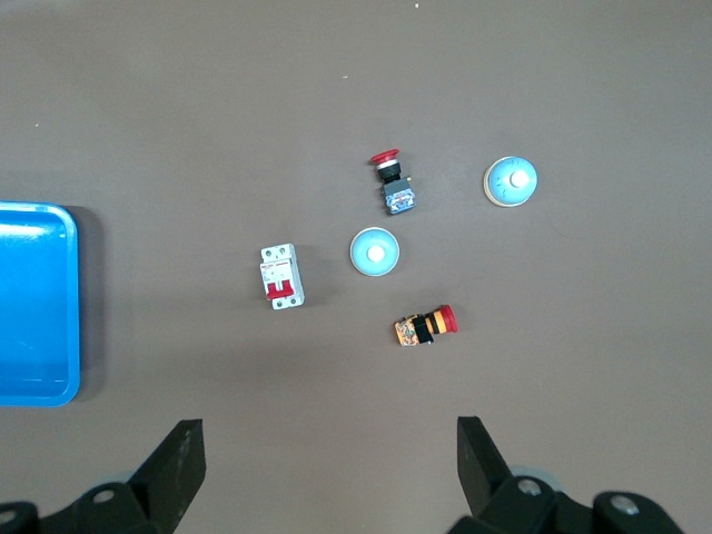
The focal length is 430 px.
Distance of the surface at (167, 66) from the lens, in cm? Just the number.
54.9

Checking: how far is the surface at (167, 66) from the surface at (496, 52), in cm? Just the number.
42.5

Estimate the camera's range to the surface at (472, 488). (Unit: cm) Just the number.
12.9

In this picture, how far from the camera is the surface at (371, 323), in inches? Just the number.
22.8

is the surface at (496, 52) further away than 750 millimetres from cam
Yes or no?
no

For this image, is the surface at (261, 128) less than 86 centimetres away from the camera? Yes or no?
yes

